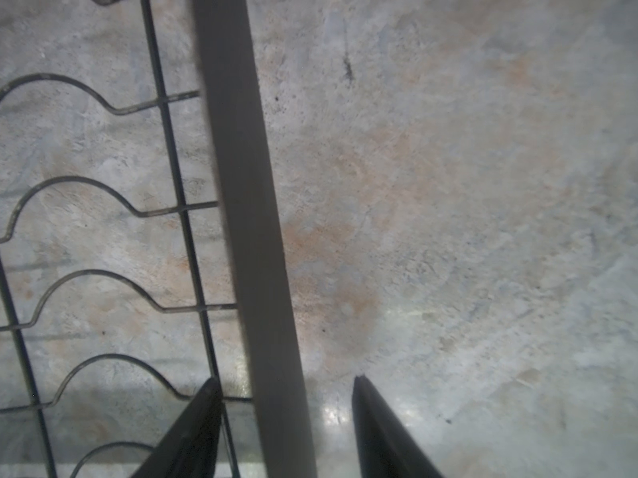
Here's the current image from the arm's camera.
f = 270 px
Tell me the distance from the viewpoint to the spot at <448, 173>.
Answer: I'd estimate 0.115 m.
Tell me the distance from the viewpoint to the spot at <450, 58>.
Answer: I'd estimate 0.110 m.
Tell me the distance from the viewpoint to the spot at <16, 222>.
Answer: I'd estimate 0.118 m.
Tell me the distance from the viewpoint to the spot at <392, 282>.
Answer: I'd estimate 0.120 m.
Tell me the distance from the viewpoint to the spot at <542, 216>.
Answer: I'd estimate 0.116 m.
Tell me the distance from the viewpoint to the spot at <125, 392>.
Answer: I'd estimate 0.128 m.
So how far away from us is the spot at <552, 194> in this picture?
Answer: 0.115 m from the camera.
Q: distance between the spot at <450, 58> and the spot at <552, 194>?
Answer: About 0.063 m.
